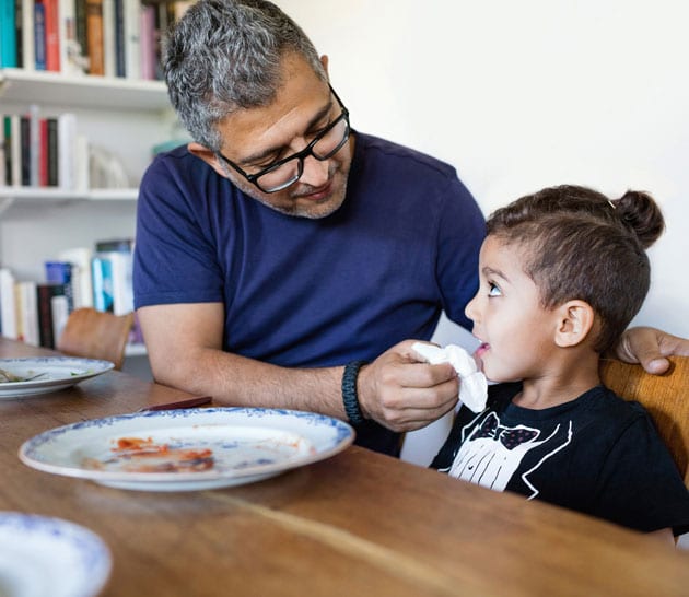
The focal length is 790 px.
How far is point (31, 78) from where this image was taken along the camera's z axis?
2.78m

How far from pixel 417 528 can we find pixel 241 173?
0.94 meters

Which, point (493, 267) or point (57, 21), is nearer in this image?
point (493, 267)

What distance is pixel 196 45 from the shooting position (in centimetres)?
134

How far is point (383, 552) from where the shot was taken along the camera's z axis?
59 centimetres

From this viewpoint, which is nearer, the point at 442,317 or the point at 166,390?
the point at 166,390

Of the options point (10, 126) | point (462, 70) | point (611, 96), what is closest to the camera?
point (611, 96)

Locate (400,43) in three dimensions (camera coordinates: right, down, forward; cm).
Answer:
(15, -69, 212)

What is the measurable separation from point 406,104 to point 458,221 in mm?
629

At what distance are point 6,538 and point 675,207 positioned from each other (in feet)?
3.93

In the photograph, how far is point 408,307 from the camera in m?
1.63

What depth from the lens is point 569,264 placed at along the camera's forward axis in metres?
1.16

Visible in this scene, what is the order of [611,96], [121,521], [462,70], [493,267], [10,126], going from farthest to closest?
[10,126]
[462,70]
[611,96]
[493,267]
[121,521]

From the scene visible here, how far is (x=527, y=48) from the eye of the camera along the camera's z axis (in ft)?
5.58

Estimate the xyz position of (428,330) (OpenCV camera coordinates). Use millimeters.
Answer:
(181, 70, 1710)

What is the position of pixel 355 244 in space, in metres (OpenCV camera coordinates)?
(0.02, -0.11, 1.61)

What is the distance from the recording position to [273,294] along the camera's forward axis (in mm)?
1609

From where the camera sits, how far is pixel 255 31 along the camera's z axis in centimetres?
131

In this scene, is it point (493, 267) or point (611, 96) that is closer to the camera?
point (493, 267)

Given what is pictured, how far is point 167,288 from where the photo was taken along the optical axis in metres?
1.56

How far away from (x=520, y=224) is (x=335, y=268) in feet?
1.60

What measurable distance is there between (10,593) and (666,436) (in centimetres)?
85

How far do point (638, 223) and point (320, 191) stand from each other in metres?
0.56
